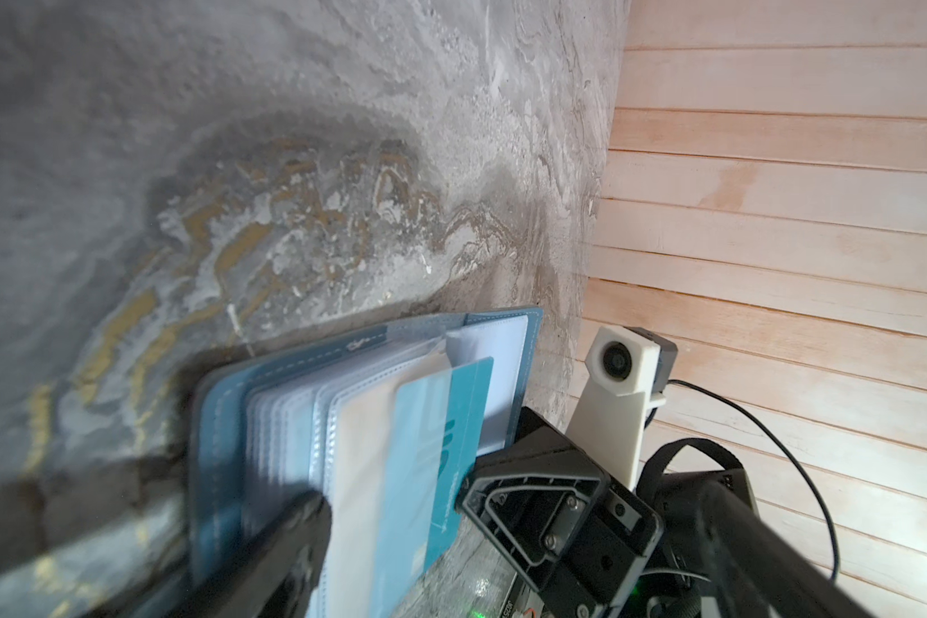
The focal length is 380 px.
Lining my fingers up with the teal credit card at pixel x=457, y=428 takes a sideways move of 2.0 cm to the left.
The remaining forward travel before the fingers are even with the teal credit card at pixel x=457, y=428 is 5.2 cm.
